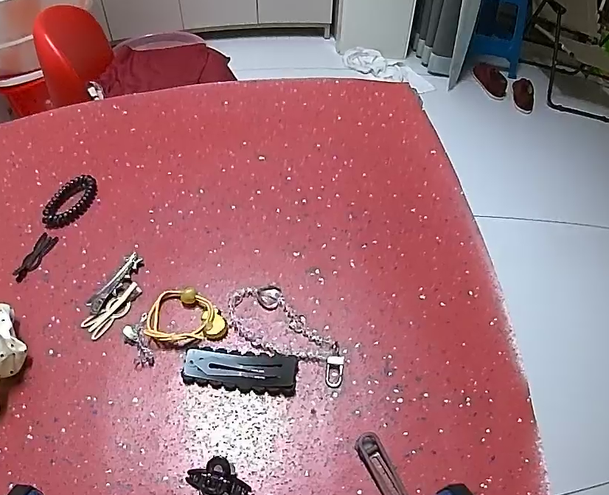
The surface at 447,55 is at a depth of 1.547 metres.
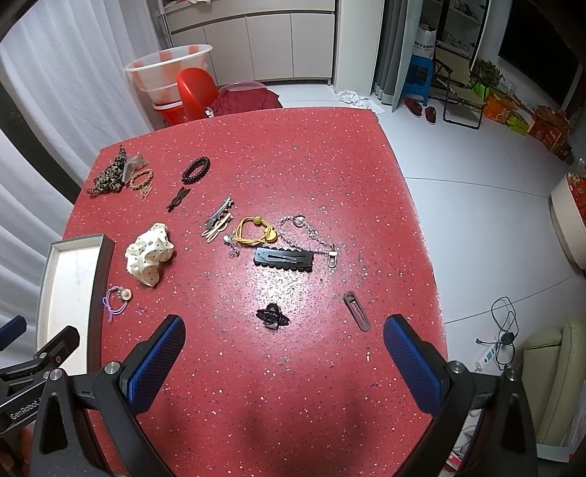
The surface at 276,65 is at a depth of 1.347 metres.
